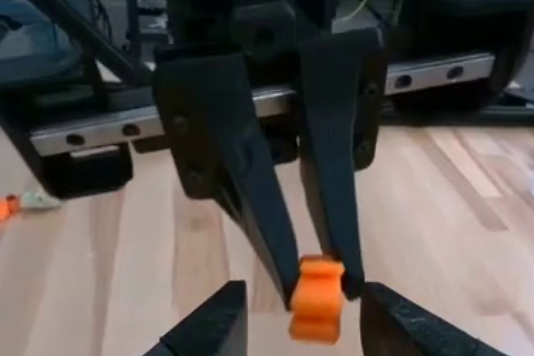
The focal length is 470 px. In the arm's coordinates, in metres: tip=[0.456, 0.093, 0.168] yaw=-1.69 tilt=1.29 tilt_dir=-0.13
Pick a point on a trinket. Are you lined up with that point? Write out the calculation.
Trinket: pixel (315, 296)
Spot straight below the gripper: (314, 309)
Offset right in the image ≈ 0.000 m
Offset up in the image ≈ 0.004 m
Image right, in the arm's axes = (cos(yaw), sin(yaw)) = (cos(-1.69), sin(-1.69)) = (-0.119, -0.993)
Image up, in the arm's axes = (-sin(yaw), cos(yaw)) = (0.993, -0.119)
Move = offset right × image right + offset up × image up = 0.000 × (-0.119, -0.993) + 0.004 × (0.993, -0.119) = (0.004, 0.000) m
New position = tip + move = (0.456, 0.093) + (0.004, 0.000) = (0.460, 0.093) m
Distance to move = √(0.004² + 0.000²) = 0.004 m
Lined up (within 0.02 m)? 0.004 < 0.02, so yes
